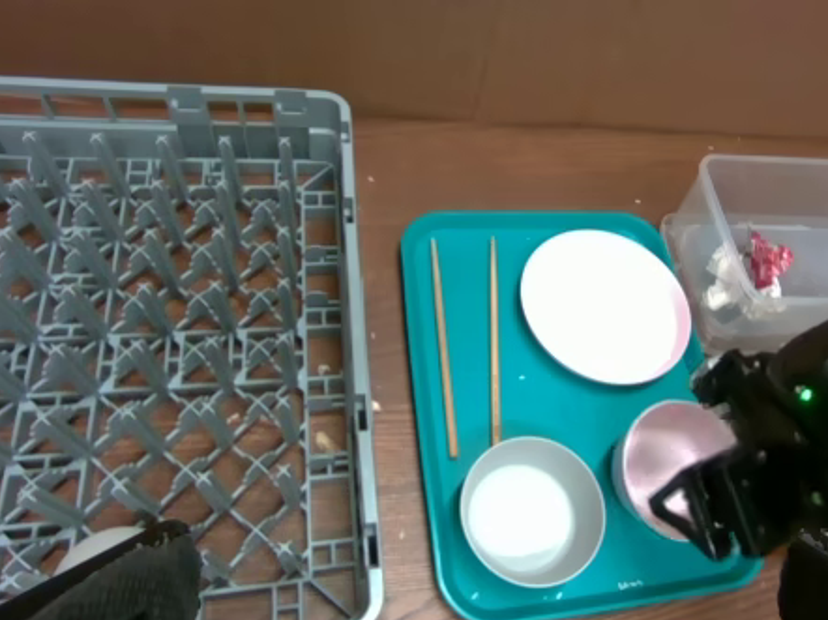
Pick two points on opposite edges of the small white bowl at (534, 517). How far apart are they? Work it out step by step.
Physical span: about 12.0 cm
Opposite edges: (461, 512), (604, 512)
Apparent span = 604 - 461 = 143 px
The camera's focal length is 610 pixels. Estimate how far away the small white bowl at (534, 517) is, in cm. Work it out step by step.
Distance = focal length * physical span / apparent span = 610 * 12.0 / 143 = 51.2 cm
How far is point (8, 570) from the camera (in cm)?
41.8
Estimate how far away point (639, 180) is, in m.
0.765
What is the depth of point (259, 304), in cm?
55.9
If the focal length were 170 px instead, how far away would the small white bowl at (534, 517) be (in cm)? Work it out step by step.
Distance = focal length * physical span / apparent span = 170 * 12.0 / 143 = 14.3 cm
